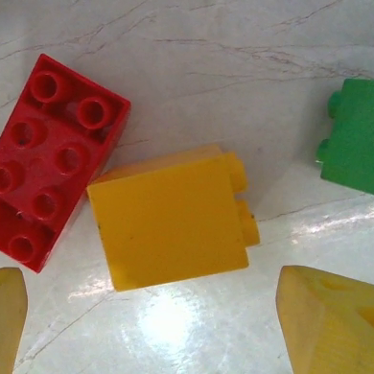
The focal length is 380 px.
**Question:** how far in front of the tool tip is the yellow brick at (172, 221), along the approach
**Answer:** In the gripper's forward direction, the gap from the tips to the yellow brick at (172, 221) measures 0.6 inches.

**Question:** how to center the jaws on the yellow brick at (172, 221)? left or right, up or down, how much
**Answer:** The end effector points straight at the yellow brick at (172, 221) after shifting 0.2 inches right and 0.4 inches up.

